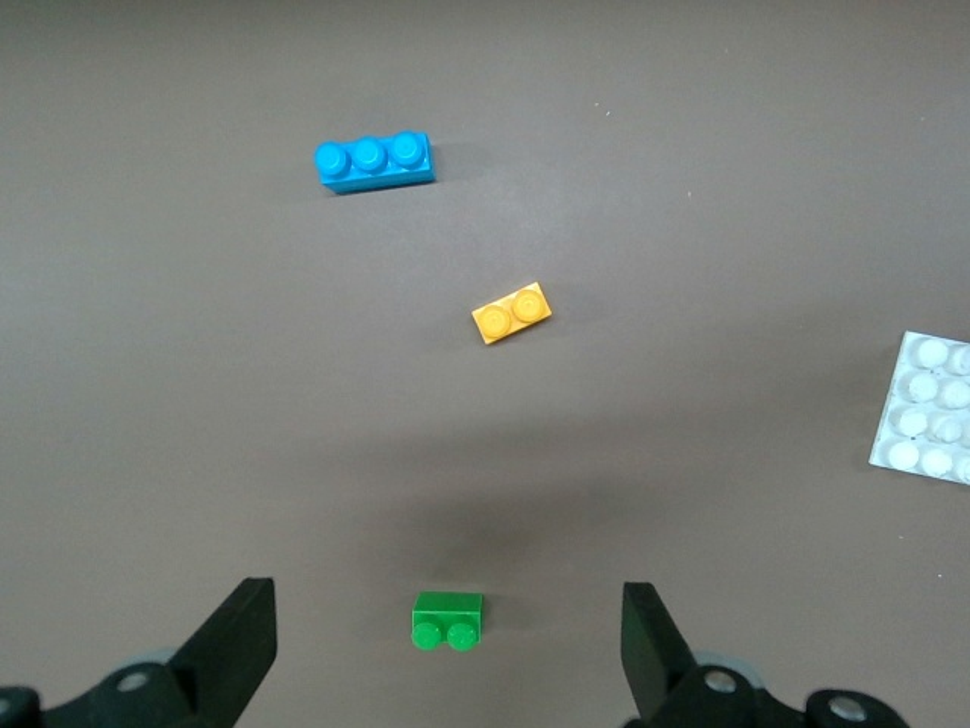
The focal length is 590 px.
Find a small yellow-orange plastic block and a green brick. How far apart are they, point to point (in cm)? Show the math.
Small yellow-orange plastic block: at (520, 310), depth ≈ 49.6 cm
Green brick: at (443, 615), depth ≈ 53.0 cm
Gap across the image ≈ 28.0 cm
Depth gap = 53.0 - 49.6 = 3.4 cm
Distance = sqrt(gap across the image^2 + depth gap^2) = sqrt(28.0^2 + 3.4^2) = 28.2 cm
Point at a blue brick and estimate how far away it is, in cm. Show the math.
Pixel: (399, 160)
Edge pixels: (318, 170), (430, 154)
Apparent size = sqrt((430 - 318)^2 + (170 - 154)^2) = 113 px
Physical size ≈ 9.3 cm
Depth = focal length * physical size / apparent size = 590 * 9.3 / 113 = 48.6 cm
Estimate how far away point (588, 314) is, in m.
0.536
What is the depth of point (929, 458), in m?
0.532
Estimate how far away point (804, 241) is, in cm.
52.4
